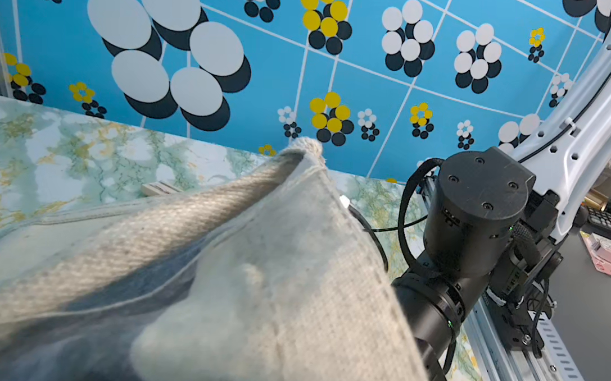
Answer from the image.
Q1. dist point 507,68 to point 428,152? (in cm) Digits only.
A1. 21

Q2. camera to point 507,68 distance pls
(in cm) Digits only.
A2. 66

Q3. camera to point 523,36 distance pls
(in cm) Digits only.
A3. 63

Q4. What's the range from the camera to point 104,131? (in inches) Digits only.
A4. 27

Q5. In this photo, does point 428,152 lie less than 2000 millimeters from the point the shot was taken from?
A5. Yes.

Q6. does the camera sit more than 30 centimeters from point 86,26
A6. Yes.

